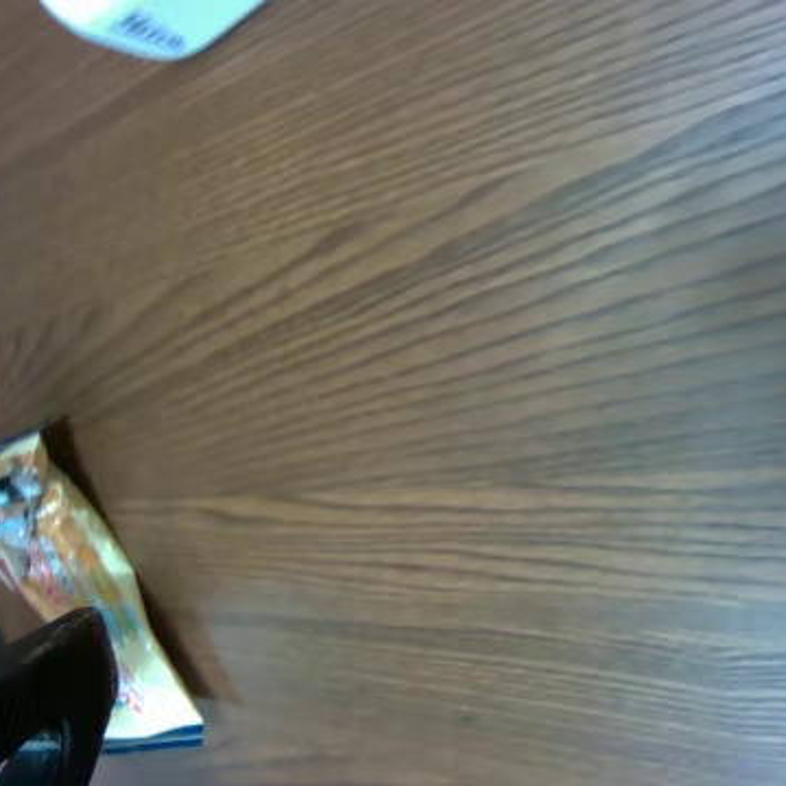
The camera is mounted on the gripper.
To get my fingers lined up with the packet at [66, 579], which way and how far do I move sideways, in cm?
Best guess: 24 centimeters to the left.
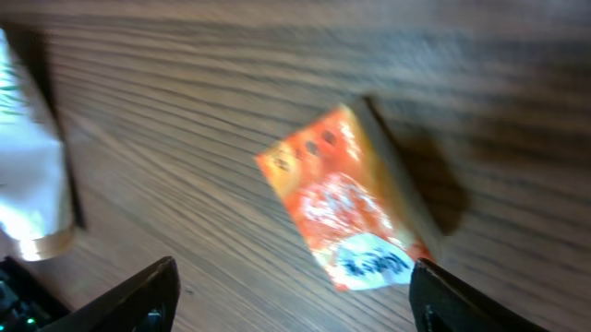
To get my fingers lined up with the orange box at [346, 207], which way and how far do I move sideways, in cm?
Best guess: 2 centimeters to the right.
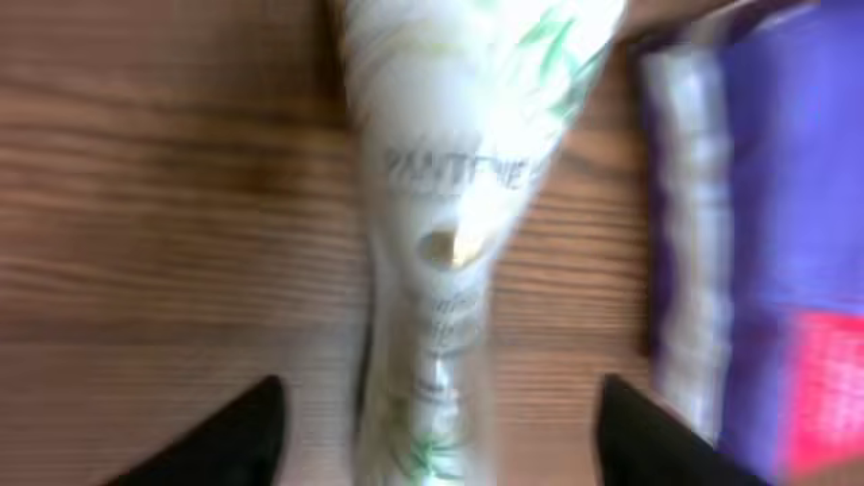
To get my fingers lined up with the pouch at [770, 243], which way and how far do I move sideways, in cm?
Best guess: 8 centimeters to the right.
